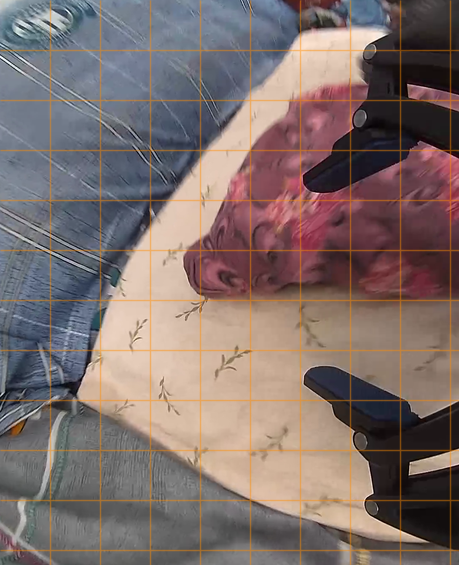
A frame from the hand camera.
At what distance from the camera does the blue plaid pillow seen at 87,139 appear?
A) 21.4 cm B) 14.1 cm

A)

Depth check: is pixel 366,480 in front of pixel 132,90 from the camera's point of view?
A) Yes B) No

A)

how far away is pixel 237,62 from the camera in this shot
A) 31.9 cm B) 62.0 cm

A)

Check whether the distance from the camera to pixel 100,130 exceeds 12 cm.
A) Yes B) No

A)

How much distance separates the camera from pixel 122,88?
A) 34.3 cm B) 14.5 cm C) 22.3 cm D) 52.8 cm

C)

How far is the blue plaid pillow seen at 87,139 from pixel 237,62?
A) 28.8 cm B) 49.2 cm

A)

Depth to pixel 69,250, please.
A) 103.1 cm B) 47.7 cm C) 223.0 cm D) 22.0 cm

D)

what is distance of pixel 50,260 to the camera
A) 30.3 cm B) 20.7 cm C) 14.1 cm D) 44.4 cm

B)

